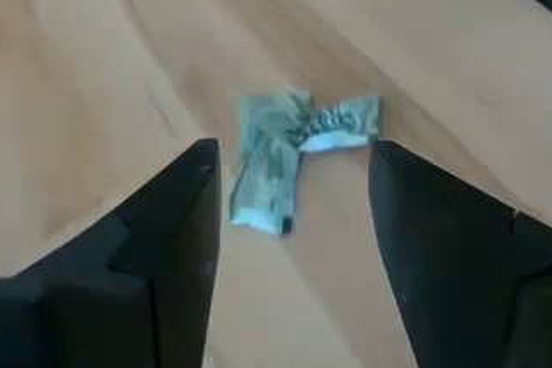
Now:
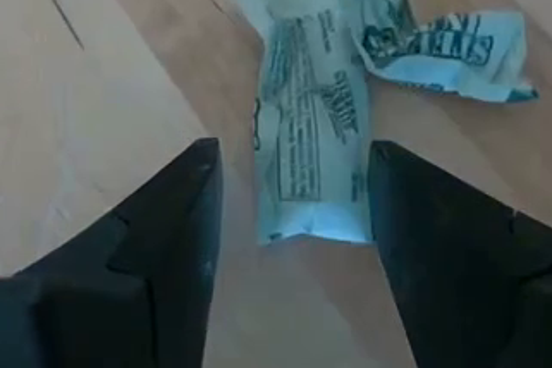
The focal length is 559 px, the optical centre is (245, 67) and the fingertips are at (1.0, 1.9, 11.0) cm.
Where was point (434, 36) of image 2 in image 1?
[321, 122]
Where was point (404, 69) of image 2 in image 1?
[312, 143]
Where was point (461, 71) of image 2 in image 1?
[341, 134]
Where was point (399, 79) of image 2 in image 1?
[313, 143]
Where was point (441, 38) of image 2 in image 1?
[325, 122]
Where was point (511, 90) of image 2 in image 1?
[368, 136]
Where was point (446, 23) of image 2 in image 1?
[322, 114]
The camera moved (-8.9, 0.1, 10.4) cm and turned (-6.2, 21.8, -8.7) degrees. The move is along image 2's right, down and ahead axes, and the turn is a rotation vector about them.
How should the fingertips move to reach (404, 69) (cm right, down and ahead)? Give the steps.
In image 1: (312, 143)
Lens distortion: small
Corrected for the turn = (312, 143) rotated by (6.2, -21.8, 8.7) degrees = (89, 76)
Disparity in x = 89 - 404 = -315 px
Pixels from centre = 89 - 245 = -156 px
Depth = (focal length * move right - pixels from centre * move ahead) / disparity = (559 * (-8.9) - (-156) * 10.4) / (-315) = (-4975.1 - (-1622.4)) / (-315) = -3352.7 / (-315) = 10.6 cm
Right of the camera = (x - centre x) * depth / focal length = (404 - 245) * 10.6 / 559 = 3.0 cm
Down from the camera = (y - centre y) * depth / focal length = (69 - 67) * 10.6 / 559 = 0.0 cm
From the fingertips = (right, down, depth) - fingertips = (3.0, 0.0, 10.6) - (1.0, 1.9, 11.0) = (2.0, -1.9, -0.4) cm
Between the fingers? no
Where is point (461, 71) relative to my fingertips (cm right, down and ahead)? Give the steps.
In image 1: (341, 134)
Lens distortion: small
Corrected for the turn = (341, 134) rotated by (6.2, -21.8, 8.7) degrees = (120, 70)
Disparity in x = 120 - 461 = -341 px
Pixels from centre = 120 - 245 = -125 px
Depth = (focal length * move right - pixels from centre * move ahead) / disparity = (559 * (-8.9) - (-125) * 10.4) / (-341) = (-4975.1 - (-1300)) / (-341) = -3675.1 / (-341) = 10.8 cm
Right of the camera = (x - centre x) * depth / focal length = (461 - 245) * 10.8 / 559 = 4.2 cm
Down from the camera = (y - centre y) * depth / focal length = (71 - 67) * 10.8 / 559 = 0.1 cm
From the fingertips = (right, down, depth) - fingertips = (4.2, 0.1, 10.8) - (1.0, 1.9, 11.0) = (3.2, -1.8, -0.2) cm
Between the fingers? maybe
